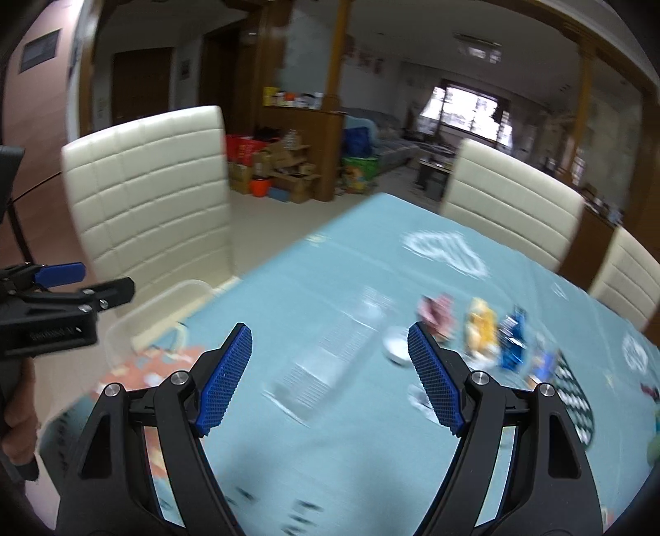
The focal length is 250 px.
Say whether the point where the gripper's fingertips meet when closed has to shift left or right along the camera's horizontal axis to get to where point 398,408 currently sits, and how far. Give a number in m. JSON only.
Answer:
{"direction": "right", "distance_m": 0.060}

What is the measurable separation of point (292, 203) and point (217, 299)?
2.072 m

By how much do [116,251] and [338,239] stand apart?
46.2 cm

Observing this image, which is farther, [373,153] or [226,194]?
[373,153]

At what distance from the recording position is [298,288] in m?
0.304

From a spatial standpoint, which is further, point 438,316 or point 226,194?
point 226,194

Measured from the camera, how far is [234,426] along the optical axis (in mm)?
163

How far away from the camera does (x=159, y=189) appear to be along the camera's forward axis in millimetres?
441

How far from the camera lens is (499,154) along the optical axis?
0.506 m

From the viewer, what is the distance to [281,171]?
2184mm

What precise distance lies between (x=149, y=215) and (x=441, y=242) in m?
0.602

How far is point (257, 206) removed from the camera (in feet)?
7.012

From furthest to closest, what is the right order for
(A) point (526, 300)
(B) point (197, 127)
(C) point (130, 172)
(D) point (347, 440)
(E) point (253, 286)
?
(B) point (197, 127) → (C) point (130, 172) → (A) point (526, 300) → (E) point (253, 286) → (D) point (347, 440)

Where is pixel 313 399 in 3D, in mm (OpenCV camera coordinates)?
(-14, 115, 195)

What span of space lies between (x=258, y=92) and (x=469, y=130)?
14.929ft

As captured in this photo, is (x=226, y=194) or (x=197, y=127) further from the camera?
(x=226, y=194)

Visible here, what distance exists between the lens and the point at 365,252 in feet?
1.263

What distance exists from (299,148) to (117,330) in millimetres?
2042

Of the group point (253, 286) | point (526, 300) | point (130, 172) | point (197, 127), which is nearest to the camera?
point (253, 286)

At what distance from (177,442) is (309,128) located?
2.357 metres

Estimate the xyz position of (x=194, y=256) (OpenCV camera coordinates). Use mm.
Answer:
(-345, -20, 589)

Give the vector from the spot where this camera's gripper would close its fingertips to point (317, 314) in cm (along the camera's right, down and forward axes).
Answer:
(-1.4, 1.8, 14.6)

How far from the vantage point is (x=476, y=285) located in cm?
35.0

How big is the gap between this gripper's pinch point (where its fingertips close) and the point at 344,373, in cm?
11.2

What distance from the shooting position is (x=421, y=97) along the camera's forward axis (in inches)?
175.80

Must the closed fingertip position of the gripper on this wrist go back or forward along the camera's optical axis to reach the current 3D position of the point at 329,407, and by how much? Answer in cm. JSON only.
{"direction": "forward", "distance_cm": 6.1}

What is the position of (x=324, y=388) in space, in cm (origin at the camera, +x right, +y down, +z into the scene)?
(-0.4, 10.9, 20.5)
